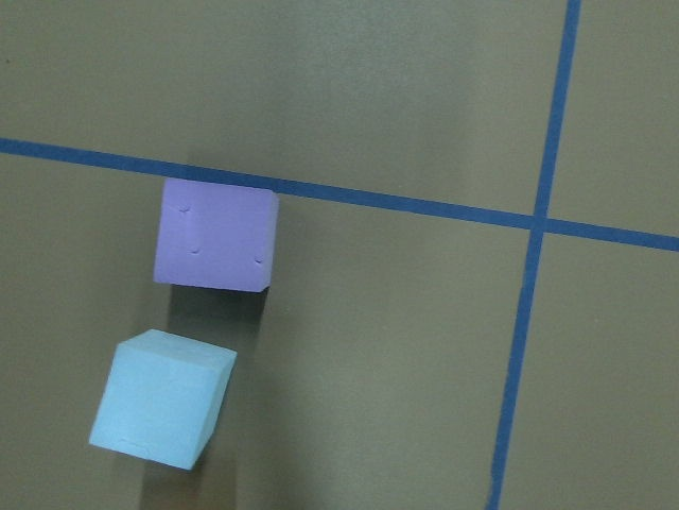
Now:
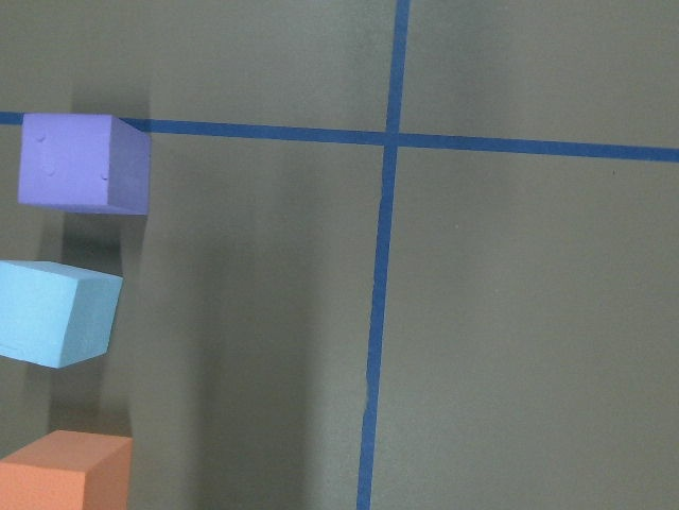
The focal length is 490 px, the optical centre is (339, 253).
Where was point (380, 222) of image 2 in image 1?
[520, 311]
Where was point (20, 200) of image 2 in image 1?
[157, 279]
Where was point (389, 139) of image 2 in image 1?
[536, 224]
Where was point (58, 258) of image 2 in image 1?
[164, 326]
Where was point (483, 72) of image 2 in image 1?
[635, 163]
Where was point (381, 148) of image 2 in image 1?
[526, 232]
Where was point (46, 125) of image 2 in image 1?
[191, 195]
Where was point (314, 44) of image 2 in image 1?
[465, 113]
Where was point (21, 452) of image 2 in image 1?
out of view
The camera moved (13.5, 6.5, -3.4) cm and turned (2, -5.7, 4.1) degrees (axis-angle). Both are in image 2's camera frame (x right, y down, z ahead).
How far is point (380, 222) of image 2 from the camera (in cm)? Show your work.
Match in image 1: (520, 311)
Lens distortion: small
With the camera's turn undone = (520, 311) rotated by (-2, 5.7, -4.1) degrees = (583, 316)
Parallax in x = 583 − 380 = 203 px
Pixels from centre = 583 − 339 = 244 px
Depth = (focal length × move right − pixels from centre × move ahead) / parallax = (490 × 13.5 − 244 × (-3.4)) / 203 = (6615 − (-829.6)) / 203 = 7444.6 / 203 = 36.7 cm
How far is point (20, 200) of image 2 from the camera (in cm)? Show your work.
Match in image 1: (157, 279)
Lens distortion: small
With the camera's turn undone = (157, 279) rotated by (-2, 5.7, -4.1) degrees = (213, 306)
Parallax in x = 213 − 20 = 193 px
Pixels from centre = 213 − 339 = -126 px
Depth = (focal length × move right − pixels from centre × move ahead) / parallax = (490 × 13.5 − (-126) × (-3.4)) / 193 = (6615 − 428.4) / 193 = 6186.6 / 193 = 32.1 cm
